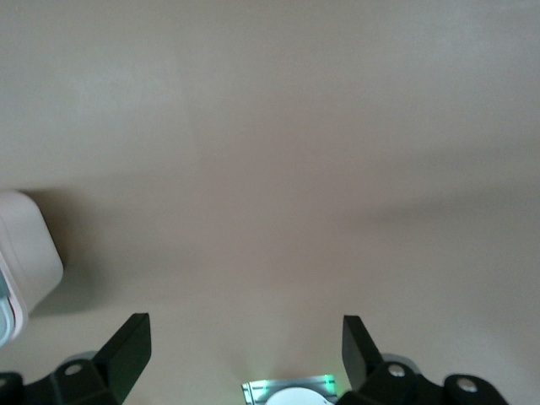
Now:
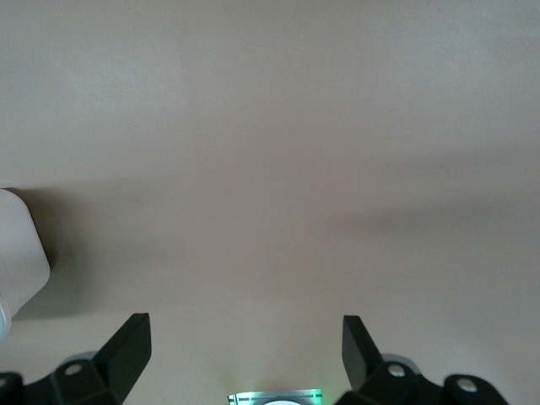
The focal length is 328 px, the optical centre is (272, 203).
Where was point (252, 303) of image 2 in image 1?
[260, 291]
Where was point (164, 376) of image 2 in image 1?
[178, 368]
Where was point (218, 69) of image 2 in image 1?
[213, 62]
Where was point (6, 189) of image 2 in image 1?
[17, 190]
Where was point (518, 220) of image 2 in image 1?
[522, 195]
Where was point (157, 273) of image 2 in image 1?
[165, 266]
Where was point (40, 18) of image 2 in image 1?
[39, 23]
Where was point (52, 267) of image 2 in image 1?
[65, 264]
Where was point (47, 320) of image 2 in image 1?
[63, 317]
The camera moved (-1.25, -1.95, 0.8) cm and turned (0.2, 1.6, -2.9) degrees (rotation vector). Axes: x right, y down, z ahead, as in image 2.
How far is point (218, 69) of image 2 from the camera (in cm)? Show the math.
Match in image 1: (213, 62)
Lens distortion: small
Without the rotation = (213, 62) rotated by (-0.2, -1.6, 2.9) degrees = (211, 60)
Parallax in y = 60 - 69 = -9 px, too small to triangulate
Depth: about 49.3 cm
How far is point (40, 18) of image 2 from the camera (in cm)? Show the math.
Match in image 1: (39, 23)
Lens distortion: small
Without the rotation = (39, 23) rotated by (-0.2, -1.6, 2.9) degrees = (35, 9)
Parallax in y = 9 - 18 = -9 px, too small to triangulate
Depth: about 47.8 cm
